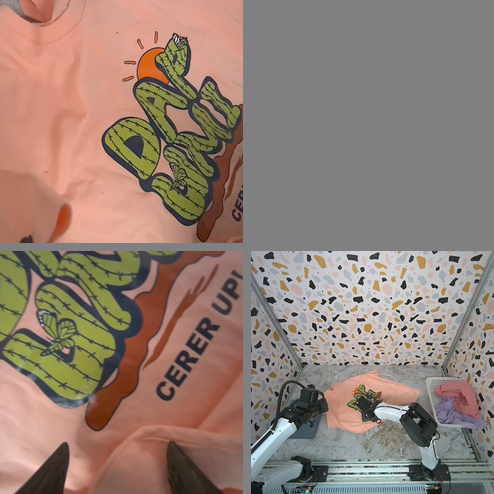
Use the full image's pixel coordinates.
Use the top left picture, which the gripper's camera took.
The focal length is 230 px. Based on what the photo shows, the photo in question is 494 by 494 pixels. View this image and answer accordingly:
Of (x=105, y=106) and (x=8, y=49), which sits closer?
(x=8, y=49)

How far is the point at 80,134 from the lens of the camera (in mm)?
278

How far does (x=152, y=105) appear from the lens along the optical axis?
33.6 centimetres

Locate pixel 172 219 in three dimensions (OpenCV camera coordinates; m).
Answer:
(0.054, 0.108, 0.315)

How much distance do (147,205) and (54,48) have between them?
204 mm

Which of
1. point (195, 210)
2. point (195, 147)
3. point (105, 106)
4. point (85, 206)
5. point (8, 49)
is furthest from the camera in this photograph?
point (195, 147)

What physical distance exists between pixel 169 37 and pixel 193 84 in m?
0.07

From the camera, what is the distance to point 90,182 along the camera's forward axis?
27.2 cm

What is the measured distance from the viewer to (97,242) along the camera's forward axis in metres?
0.26

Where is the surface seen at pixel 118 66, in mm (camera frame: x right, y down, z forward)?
(-7, -67, 321)

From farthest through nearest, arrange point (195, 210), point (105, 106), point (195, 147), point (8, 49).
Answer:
point (195, 147) > point (195, 210) > point (105, 106) > point (8, 49)

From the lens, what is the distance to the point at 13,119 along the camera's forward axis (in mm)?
229

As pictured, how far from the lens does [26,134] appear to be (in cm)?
23.7

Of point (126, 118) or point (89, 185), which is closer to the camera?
point (89, 185)

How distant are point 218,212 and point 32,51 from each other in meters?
0.29

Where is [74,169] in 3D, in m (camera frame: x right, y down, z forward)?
(-0.054, 0.052, 0.266)

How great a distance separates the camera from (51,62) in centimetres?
25.8

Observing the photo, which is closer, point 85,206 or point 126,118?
point 85,206

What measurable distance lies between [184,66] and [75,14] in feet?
0.57

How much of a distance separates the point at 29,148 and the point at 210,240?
0.24m

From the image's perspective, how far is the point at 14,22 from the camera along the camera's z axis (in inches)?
9.17

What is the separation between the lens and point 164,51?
1.178ft

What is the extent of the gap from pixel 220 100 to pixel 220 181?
107 millimetres
